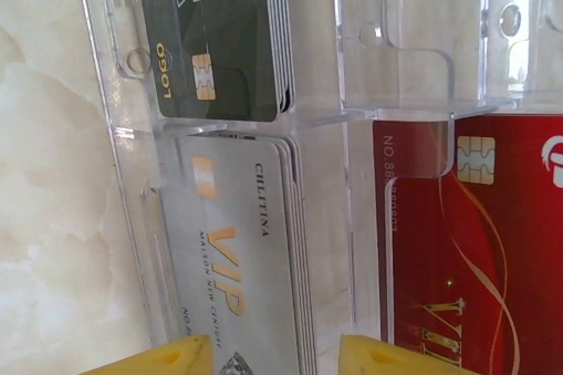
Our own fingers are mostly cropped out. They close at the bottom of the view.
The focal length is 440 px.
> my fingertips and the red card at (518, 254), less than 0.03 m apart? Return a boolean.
False
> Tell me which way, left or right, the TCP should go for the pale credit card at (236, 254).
My answer: left.
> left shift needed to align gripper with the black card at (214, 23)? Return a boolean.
True
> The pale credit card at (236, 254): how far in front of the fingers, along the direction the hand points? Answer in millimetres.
That'd be 27 mm.
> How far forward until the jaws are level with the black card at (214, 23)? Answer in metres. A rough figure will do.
Around 0.04 m to go.
